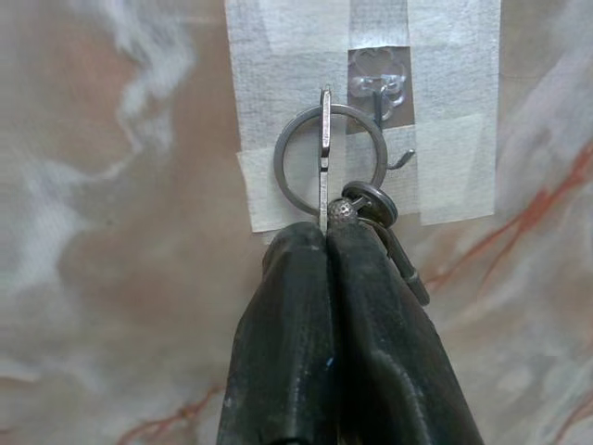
> How much distance lies between the keys seen at (358, 206) and the surface at (56, 172), point to point?
a. 9.7 centimetres
b. 2.1 centimetres
c. 20.7 centimetres
d. 4.5 centimetres
a. 9.7 centimetres
> Of the surface at (572, 312) and the keys seen at (358, 206), which is a longer way from the camera?
a. the keys seen at (358, 206)
b. the surface at (572, 312)
b. the surface at (572, 312)
> Estimate, in the real 3D scene, the distance from the surface at (393, 222) to the surface at (52, 326).
a. 6.0 centimetres
b. 56.9 centimetres
c. 26.9 centimetres
d. 12.7 centimetres
d. 12.7 centimetres
> What's the camera's distance to the taped hook seen at (377, 105)?
a. 25.9 centimetres
b. 13.0 centimetres
b. 13.0 centimetres
> Identify the one closer to the camera: the surface at (85, 405) or the surface at (117, 46).
a. the surface at (117, 46)
b. the surface at (85, 405)
a. the surface at (117, 46)
